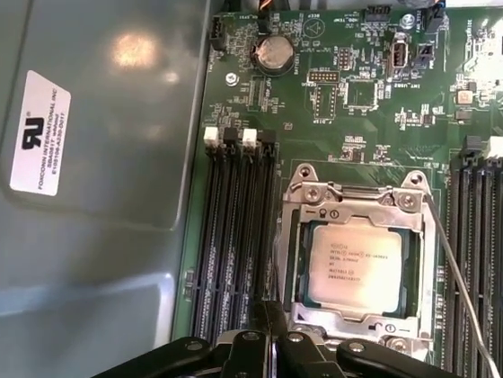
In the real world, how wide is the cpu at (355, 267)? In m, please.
Roughly 0.044 meters.
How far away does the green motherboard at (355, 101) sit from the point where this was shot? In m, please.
Roughly 0.190 meters.
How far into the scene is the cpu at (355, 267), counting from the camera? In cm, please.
Roughly 17.1 centimeters.
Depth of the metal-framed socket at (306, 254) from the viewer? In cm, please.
Roughly 17.7 centimeters.
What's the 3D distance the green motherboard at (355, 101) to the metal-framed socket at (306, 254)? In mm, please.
Roughly 86 millimeters.
